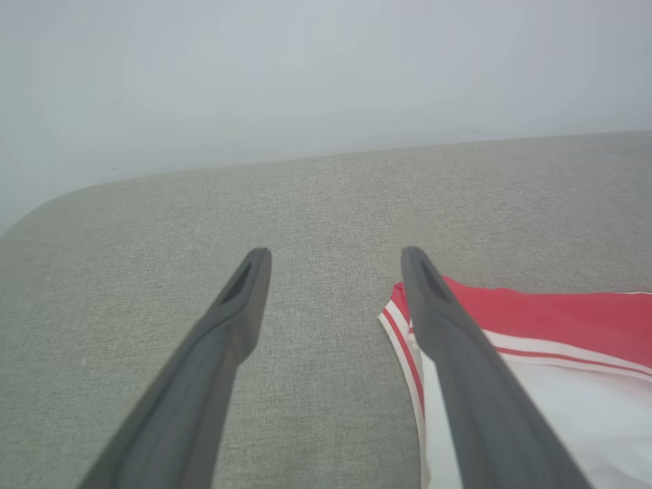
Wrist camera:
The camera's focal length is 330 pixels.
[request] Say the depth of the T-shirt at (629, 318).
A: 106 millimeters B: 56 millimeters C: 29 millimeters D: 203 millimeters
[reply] D: 203 millimeters
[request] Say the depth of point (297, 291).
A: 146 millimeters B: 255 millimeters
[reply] B: 255 millimeters
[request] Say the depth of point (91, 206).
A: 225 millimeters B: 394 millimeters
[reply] B: 394 millimeters
